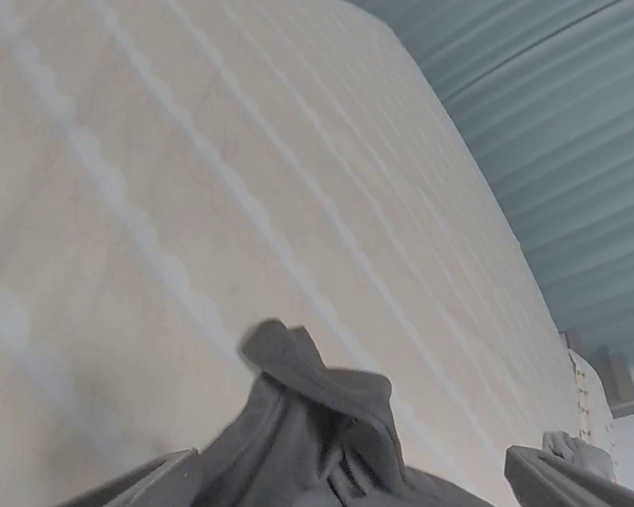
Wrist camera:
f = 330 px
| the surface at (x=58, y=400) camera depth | 0.107 m |
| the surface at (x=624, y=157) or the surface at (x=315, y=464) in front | the surface at (x=315, y=464) |
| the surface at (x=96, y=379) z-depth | 0.121 m |
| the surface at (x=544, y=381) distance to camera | 0.640 m |
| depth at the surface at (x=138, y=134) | 0.187 m |
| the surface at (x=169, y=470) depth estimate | 0.075 m |
